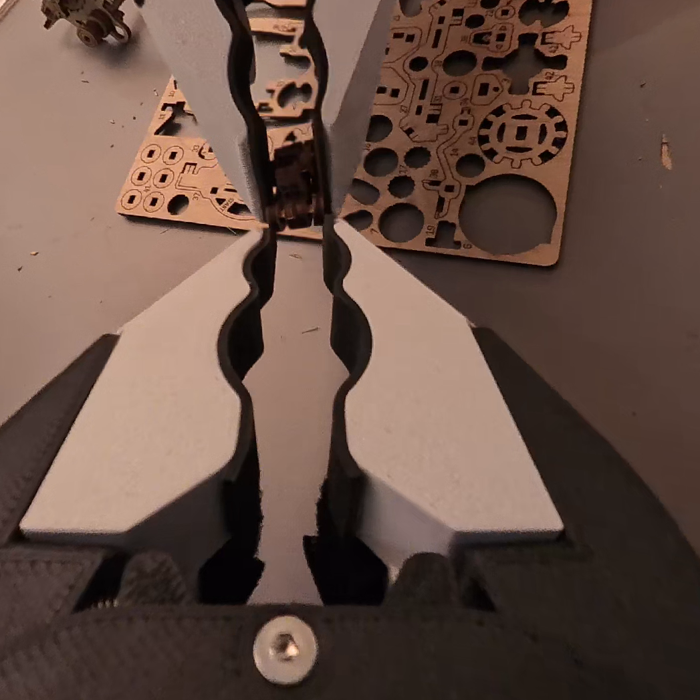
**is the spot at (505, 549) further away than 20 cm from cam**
no

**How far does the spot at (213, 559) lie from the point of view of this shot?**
about 17.9 cm

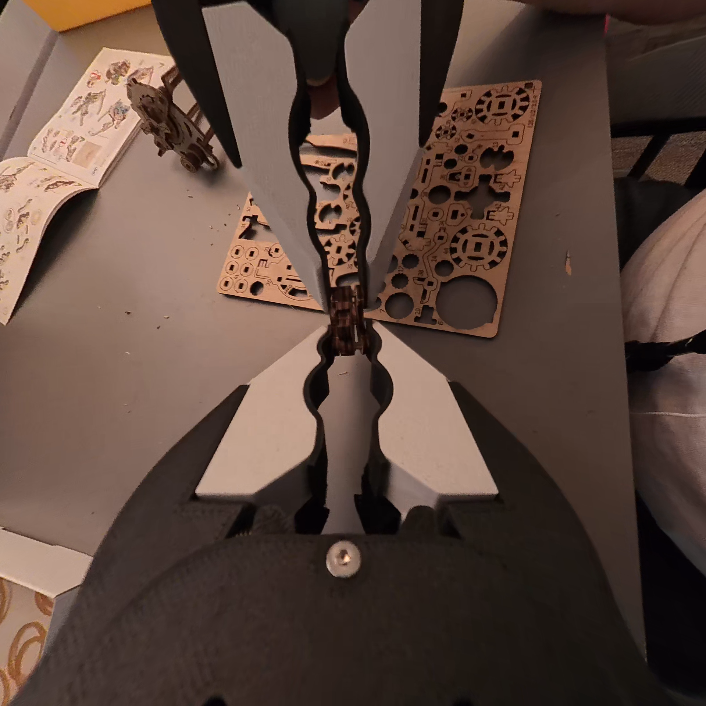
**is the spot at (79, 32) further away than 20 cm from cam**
yes

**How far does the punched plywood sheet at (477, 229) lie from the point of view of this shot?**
about 16.9 cm

